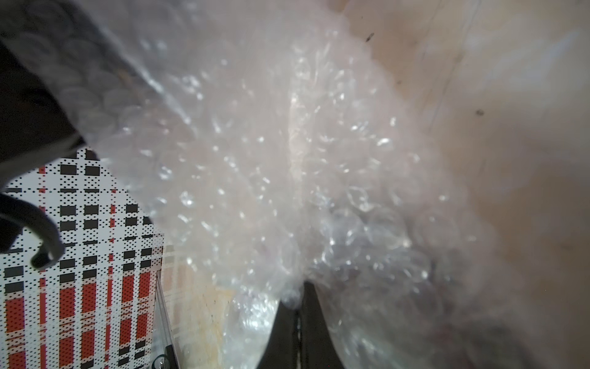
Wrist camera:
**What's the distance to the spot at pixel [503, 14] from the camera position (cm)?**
6.2 centimeters

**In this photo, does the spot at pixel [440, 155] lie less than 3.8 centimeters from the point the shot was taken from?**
No

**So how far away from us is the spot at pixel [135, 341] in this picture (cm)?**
55.4 centimeters

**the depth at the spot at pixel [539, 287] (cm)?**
5.5 centimeters

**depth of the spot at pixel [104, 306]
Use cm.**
49.9 centimeters

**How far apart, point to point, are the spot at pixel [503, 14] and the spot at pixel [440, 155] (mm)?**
41 millimeters

